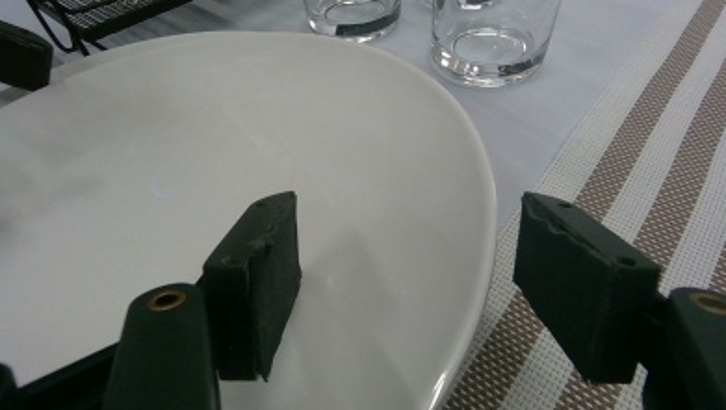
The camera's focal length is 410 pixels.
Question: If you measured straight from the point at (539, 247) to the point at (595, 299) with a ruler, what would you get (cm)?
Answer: 1.8 centimeters.

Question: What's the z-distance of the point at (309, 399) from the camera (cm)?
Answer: 10.1 centimeters.

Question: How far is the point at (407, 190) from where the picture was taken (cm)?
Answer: 13.4 centimeters.

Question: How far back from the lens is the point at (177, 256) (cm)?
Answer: 13.5 centimeters.

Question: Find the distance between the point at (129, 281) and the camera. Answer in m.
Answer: 0.129 meters.

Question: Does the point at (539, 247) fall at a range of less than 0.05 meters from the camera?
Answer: No.

